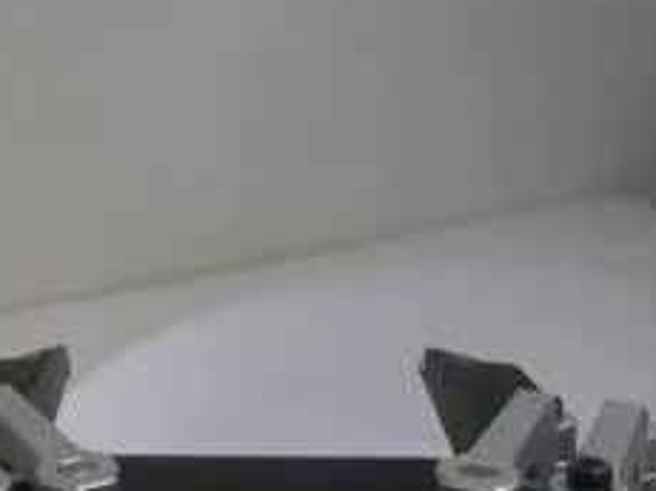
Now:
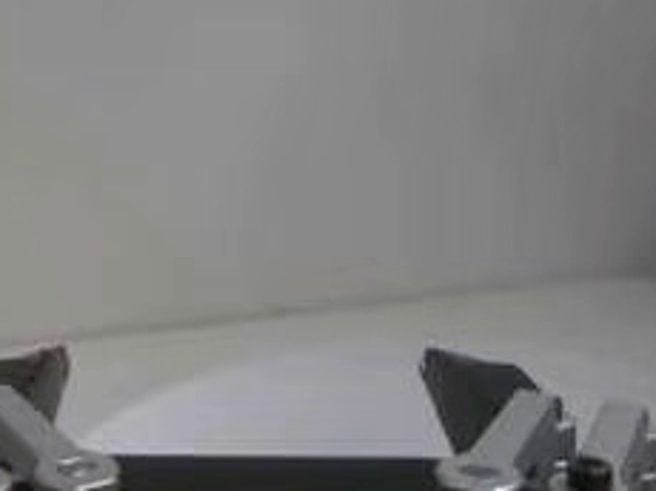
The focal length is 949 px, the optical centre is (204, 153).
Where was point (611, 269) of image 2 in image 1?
[594, 189]
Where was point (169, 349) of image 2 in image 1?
[165, 298]
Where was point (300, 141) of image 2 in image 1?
[279, 86]
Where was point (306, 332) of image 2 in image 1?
[298, 272]
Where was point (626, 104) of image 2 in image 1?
[597, 25]
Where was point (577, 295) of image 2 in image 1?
[562, 216]
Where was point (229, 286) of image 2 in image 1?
[220, 234]
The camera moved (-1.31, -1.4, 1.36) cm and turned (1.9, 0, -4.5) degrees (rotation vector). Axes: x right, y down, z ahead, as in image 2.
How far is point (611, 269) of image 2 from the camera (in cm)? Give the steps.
Match in image 1: (594, 189)
Lens distortion: small
With the camera's turn undone = (594, 189) rotated by (-1.9, 0, 4.5) degrees = (590, 251)
Shift in x = 590 - 611 = -21 px
Pixels from centre = 590 - 204 = 386 px
Depth = (focal length * move right - pixels from centre * move ahead) / shift = (949 * (-1.31) - 386 * 1.36) / (-21) = (-1243.19 - 524.96) / (-21) = -1768.15 / (-21) = 84.2 cm
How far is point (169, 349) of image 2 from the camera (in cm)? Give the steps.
Match in image 1: (165, 298)
Lens distortion: small
With the camera's turn undone = (165, 298) rotated by (-1.9, 0, 4.5) degrees = (152, 327)
Shift in y = 327 - 349 = -22 px
Pixels from centre = 327 - 153 = 174 px
Depth = (focal length * move down - pixels from centre * move ahead) / shift = (949 * (-1.4) - 174 * 1.36) / (-22) = (-1328.6 - 236.64) / (-22) = -1565.24 / (-22) = 71.1 cm
